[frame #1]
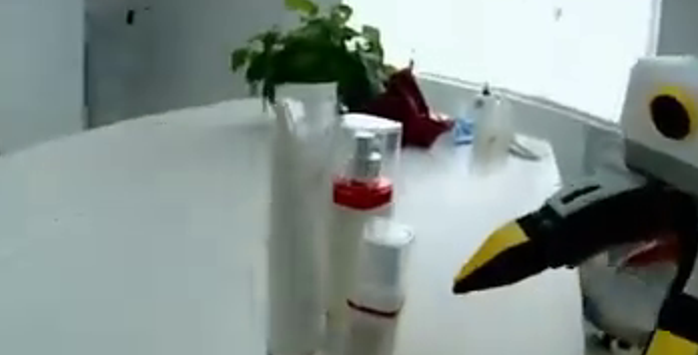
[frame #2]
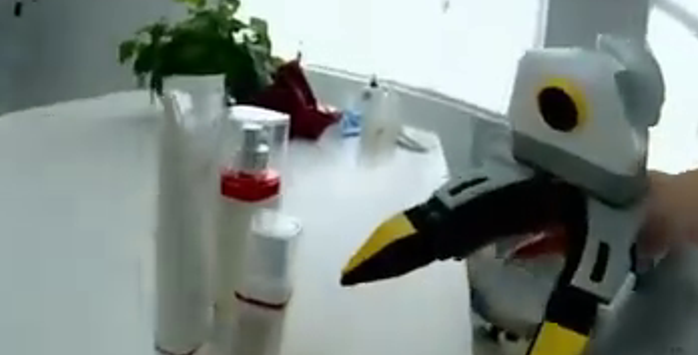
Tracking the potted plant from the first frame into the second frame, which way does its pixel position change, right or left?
Left.

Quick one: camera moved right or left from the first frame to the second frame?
Right.

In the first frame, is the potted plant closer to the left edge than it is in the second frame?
No.

